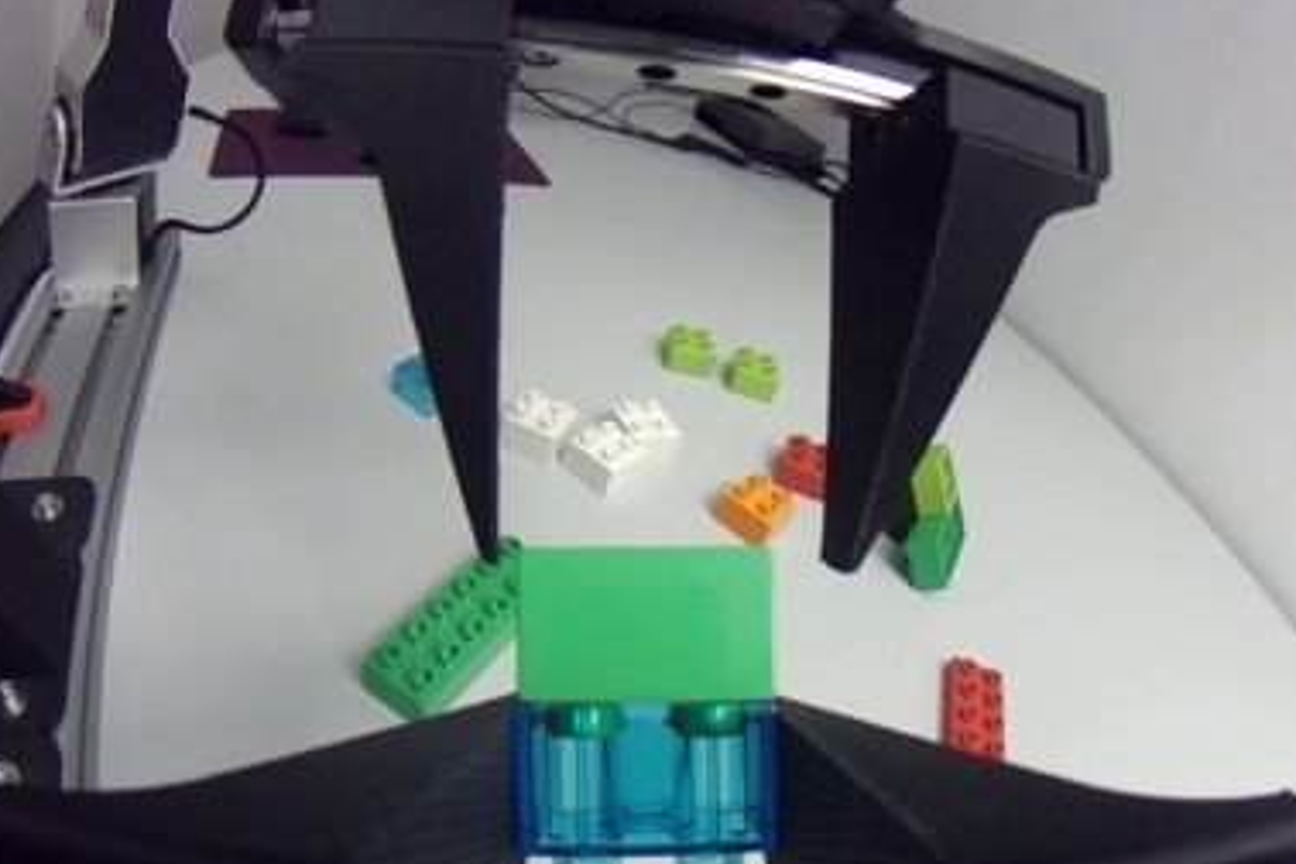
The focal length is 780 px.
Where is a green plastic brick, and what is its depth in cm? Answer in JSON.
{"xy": [440, 646], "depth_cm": 28.3}
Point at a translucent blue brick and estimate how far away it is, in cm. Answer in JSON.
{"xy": [639, 773], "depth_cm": 8.9}
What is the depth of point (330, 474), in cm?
36.3
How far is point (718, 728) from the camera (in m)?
0.090
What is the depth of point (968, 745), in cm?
33.4
